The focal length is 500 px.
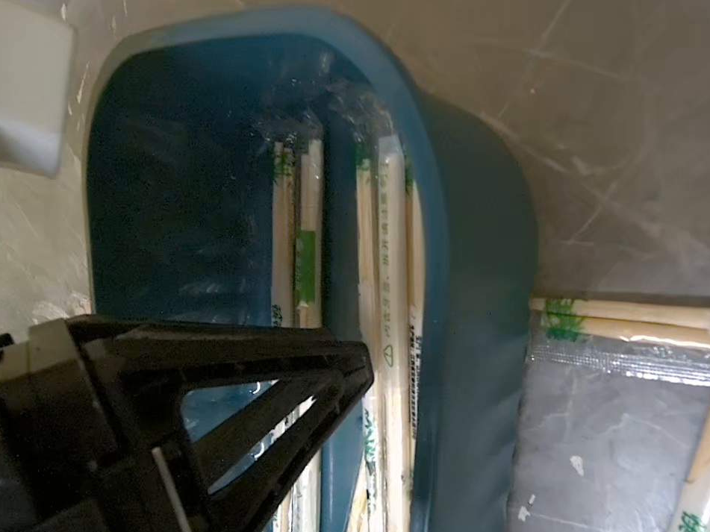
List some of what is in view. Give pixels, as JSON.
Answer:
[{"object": "box wall", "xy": [478, 347]}]

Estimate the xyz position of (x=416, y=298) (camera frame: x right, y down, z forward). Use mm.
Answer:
(22, 11, 169)

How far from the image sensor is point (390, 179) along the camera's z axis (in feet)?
0.583

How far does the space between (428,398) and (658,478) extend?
80 mm

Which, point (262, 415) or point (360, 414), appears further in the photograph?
point (360, 414)

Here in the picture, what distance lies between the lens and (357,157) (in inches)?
7.57

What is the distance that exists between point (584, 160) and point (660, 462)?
3.22 inches

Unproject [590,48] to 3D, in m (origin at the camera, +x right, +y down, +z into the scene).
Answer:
(0.064, -0.054, 0.134)

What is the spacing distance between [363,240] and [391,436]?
0.223ft

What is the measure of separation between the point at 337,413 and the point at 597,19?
0.133 m

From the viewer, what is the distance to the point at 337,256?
206 mm

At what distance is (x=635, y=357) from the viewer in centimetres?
12.8

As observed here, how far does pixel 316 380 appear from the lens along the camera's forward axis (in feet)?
0.539

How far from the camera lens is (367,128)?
18.5cm

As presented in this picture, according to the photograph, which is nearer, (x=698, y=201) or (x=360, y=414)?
(x=698, y=201)

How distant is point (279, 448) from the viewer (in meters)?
0.157

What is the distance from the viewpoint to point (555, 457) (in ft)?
0.478

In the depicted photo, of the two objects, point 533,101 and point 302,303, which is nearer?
point 533,101
